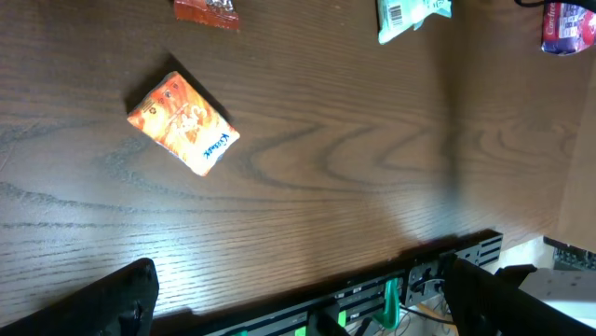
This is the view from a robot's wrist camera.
**Am I, at my fingertips, closer than 0.7m to the teal packet? Answer yes or no.**
Yes

